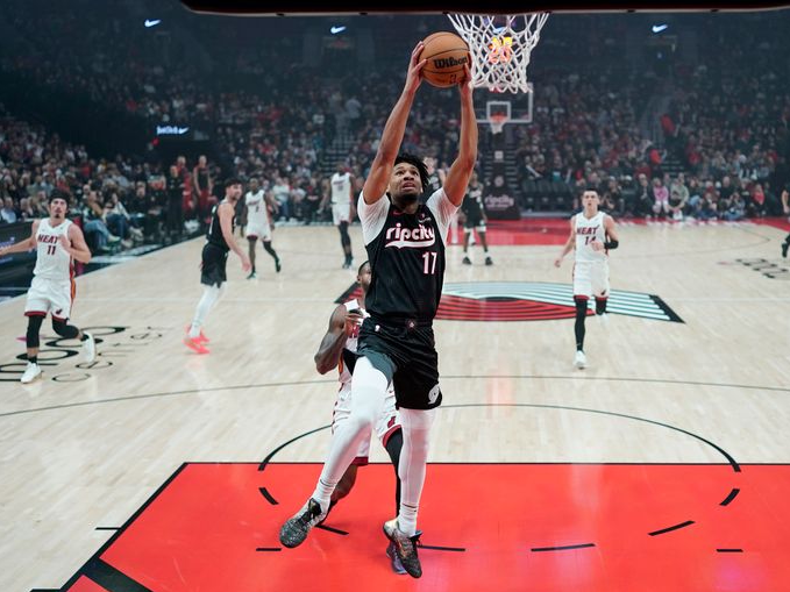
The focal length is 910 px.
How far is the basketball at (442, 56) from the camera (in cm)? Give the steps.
Edges: (444, 31), (444, 88)
Physical size ~ 24.7 cm
Apparent size = 88 - 31 = 57 px
Depth = focal length * physical size / apparent size = 910 * 24.7 / 57 = 394.3 cm
